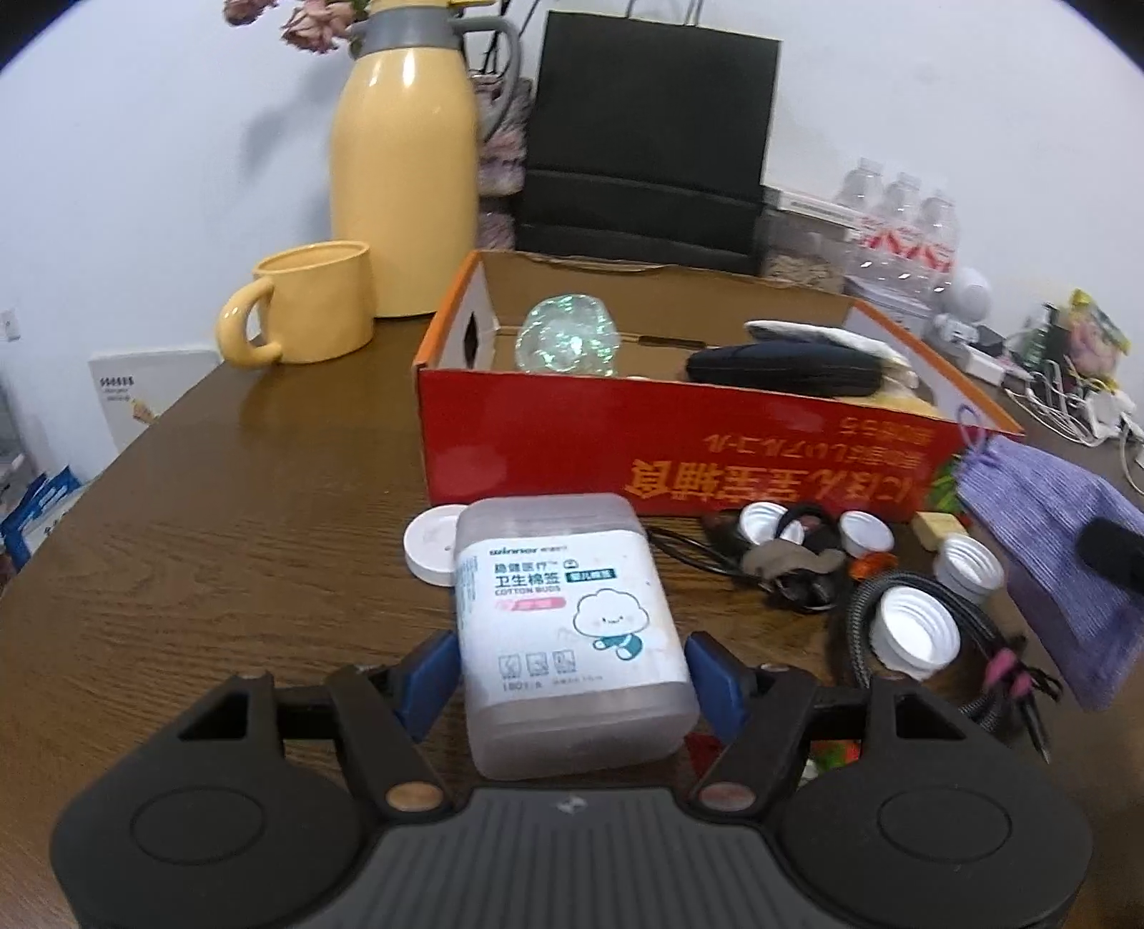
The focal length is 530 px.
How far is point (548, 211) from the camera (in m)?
0.510
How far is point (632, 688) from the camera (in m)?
0.127
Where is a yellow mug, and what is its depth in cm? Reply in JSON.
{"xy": [312, 295], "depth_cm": 32.1}
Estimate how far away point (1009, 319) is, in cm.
59.0
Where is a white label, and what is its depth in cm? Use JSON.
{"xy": [554, 614], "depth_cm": 14.1}
